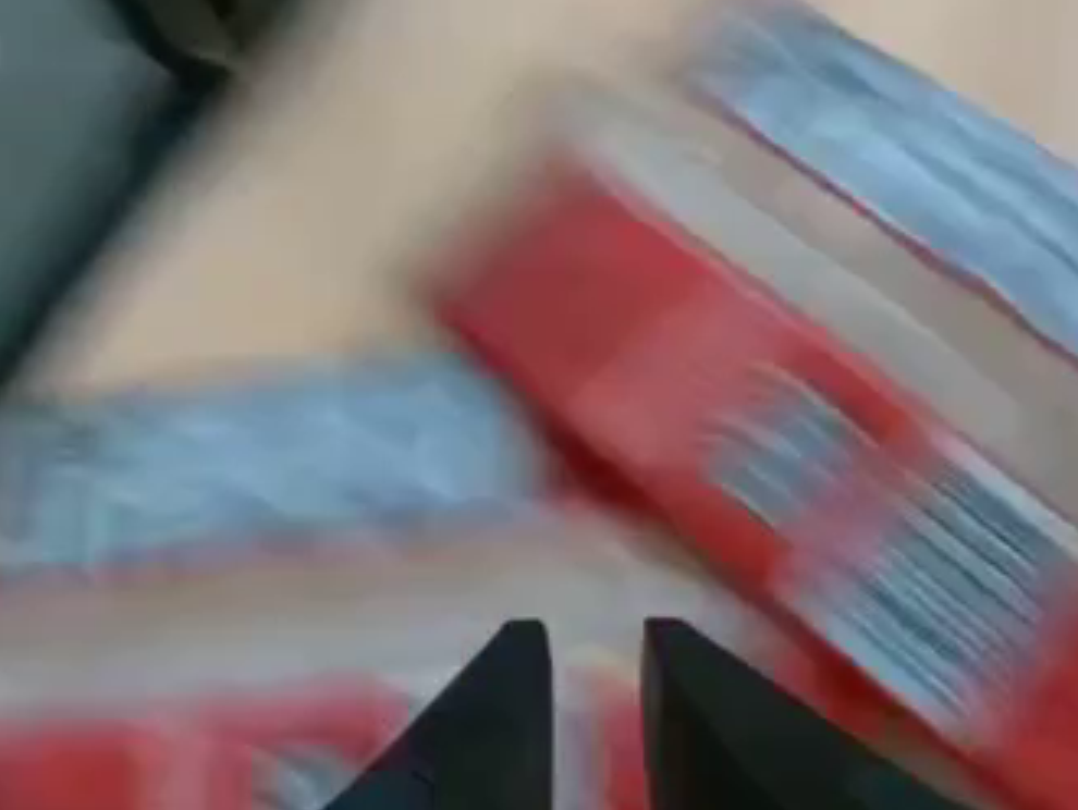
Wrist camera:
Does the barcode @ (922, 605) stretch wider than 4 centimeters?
no
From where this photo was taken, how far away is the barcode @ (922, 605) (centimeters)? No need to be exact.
~16 centimeters
